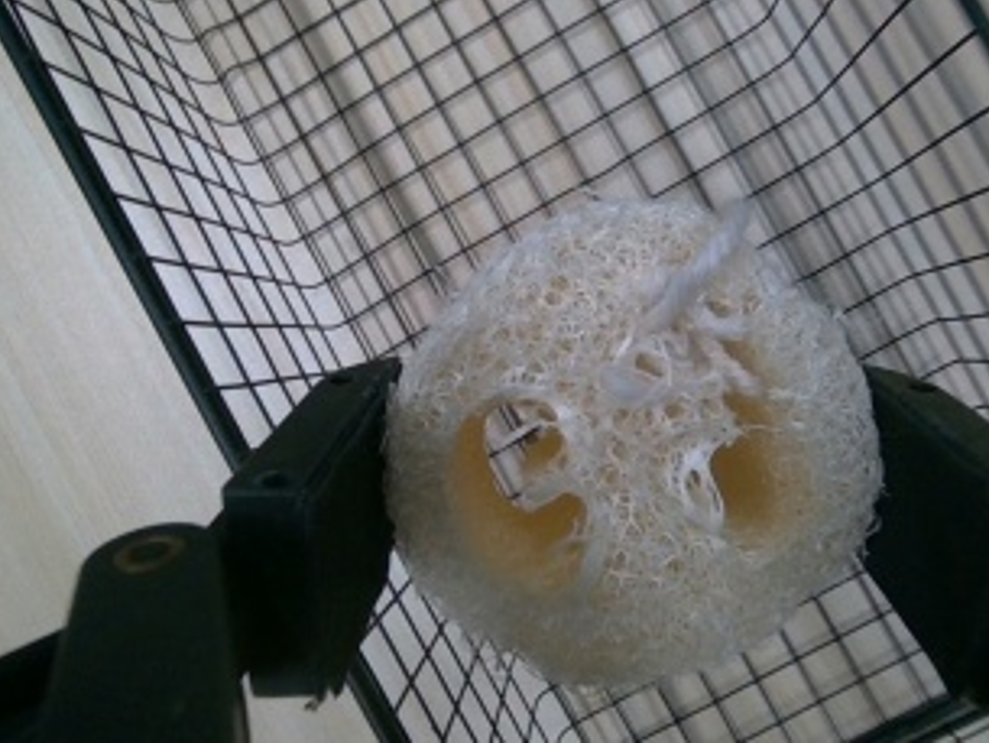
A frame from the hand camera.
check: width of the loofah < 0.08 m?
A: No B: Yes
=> B: Yes
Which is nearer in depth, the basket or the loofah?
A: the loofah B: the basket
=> A: the loofah
